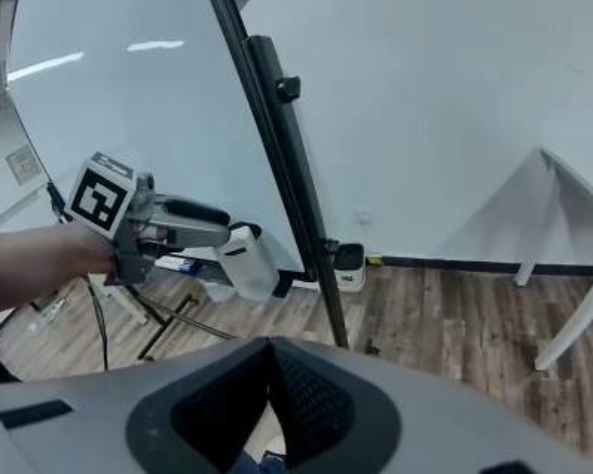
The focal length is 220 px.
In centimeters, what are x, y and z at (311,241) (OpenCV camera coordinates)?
(2.0, 0.6, 30.6)

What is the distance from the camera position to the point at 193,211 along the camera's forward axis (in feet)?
0.965

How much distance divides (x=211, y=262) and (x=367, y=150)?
3.004 feet

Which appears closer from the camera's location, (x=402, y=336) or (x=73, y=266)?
(x=73, y=266)

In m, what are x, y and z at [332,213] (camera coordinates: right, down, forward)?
(0.214, -0.141, 1.337)

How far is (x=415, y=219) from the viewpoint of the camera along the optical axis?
117.0 cm

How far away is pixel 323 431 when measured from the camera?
0.222 feet

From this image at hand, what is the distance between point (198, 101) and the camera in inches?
9.22

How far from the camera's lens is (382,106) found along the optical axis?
2.892 feet

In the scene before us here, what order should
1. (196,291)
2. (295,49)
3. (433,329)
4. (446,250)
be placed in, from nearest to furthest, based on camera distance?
(295,49), (433,329), (446,250), (196,291)

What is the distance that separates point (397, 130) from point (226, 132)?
932 mm

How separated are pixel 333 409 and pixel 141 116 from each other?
413 millimetres

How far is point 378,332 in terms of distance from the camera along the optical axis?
1.116m

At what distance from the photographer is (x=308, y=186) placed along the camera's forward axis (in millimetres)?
262

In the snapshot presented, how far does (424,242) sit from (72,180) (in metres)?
1.696

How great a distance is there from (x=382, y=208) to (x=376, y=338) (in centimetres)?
68.1

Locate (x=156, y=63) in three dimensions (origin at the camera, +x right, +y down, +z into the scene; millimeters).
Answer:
(-176, -229, 212)

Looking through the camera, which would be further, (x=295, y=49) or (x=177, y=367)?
(x=295, y=49)

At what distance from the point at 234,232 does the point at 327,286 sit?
169mm

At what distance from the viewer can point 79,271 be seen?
197 millimetres

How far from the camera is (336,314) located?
0.405 m

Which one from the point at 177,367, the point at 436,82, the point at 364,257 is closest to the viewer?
the point at 177,367

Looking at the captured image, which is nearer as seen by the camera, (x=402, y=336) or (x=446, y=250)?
(x=402, y=336)
